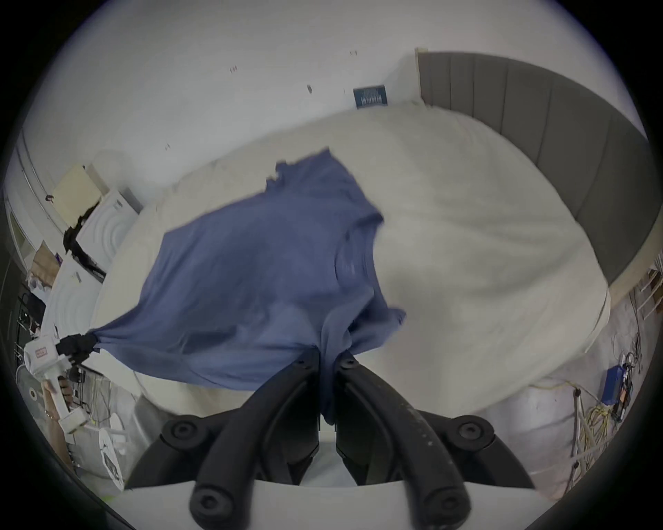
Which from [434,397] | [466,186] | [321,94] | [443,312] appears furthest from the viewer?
[321,94]

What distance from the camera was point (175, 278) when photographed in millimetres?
373

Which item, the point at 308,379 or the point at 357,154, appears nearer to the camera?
the point at 308,379

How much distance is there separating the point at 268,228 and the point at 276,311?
0.174 metres

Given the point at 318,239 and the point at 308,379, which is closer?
the point at 308,379

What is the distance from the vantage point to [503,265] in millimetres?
215

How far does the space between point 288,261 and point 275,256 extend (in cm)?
2.9

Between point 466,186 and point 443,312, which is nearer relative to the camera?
point 443,312

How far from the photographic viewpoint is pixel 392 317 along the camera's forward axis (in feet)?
0.730

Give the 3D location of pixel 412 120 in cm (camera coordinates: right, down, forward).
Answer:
(29.3, -52.2, 54.2)

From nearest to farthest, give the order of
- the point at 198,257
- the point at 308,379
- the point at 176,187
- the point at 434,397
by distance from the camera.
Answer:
the point at 308,379 → the point at 434,397 → the point at 198,257 → the point at 176,187

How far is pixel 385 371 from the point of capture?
0.200 m

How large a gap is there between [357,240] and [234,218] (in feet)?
0.983

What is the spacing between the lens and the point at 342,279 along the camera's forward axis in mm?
271

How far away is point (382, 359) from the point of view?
0.209 meters

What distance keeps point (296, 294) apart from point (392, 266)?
5.61 inches

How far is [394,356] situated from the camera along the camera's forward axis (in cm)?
20.7

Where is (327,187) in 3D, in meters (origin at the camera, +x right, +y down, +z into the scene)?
(-0.009, -0.164, 0.392)

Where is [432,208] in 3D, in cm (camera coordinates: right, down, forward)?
(17.5, -9.8, 30.1)

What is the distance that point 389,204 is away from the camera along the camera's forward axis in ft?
1.087

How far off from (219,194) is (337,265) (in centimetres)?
53.1

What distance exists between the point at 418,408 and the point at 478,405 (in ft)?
0.247

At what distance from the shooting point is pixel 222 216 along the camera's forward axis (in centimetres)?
44.5
